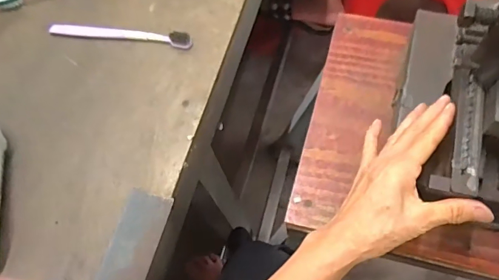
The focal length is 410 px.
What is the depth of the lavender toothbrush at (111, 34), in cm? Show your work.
Edge pixels: (50, 26), (191, 41)
Physical size parallel to the image plane ≈ 17.5 cm
Size in the image = √((191 - 50)² + (41 - 26)²) = 142 px
Distance from the camera = focal length · physical size / size in the image = 410 · 17.5 / 142 = 50.5 cm
